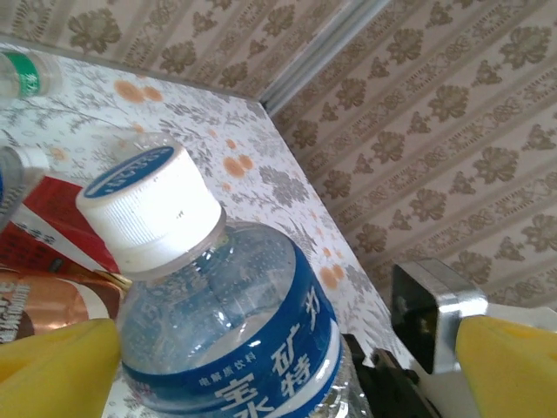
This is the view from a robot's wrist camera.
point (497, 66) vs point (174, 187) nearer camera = point (174, 187)
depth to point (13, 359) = 71 millimetres
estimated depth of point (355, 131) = 720 millimetres
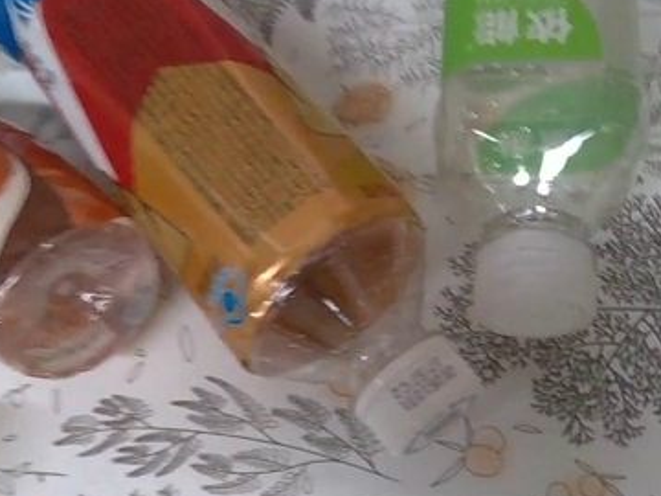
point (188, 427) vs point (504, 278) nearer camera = point (504, 278)
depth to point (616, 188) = 202 millimetres
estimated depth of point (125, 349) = 242 millimetres
